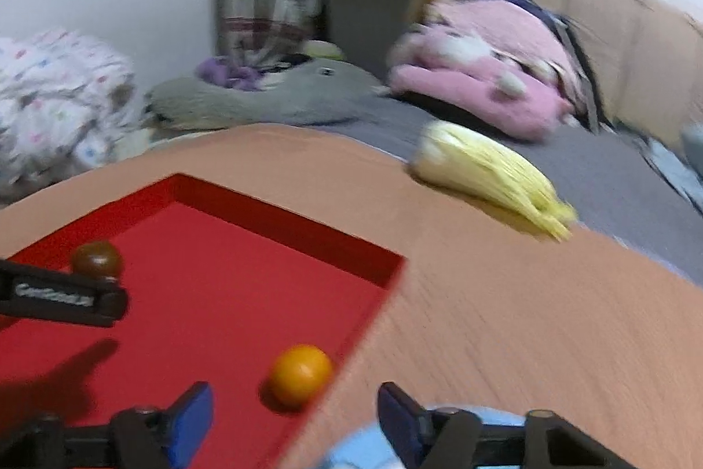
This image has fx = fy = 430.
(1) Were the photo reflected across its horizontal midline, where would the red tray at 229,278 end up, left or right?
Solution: left
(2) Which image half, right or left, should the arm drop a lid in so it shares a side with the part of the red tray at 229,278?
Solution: left
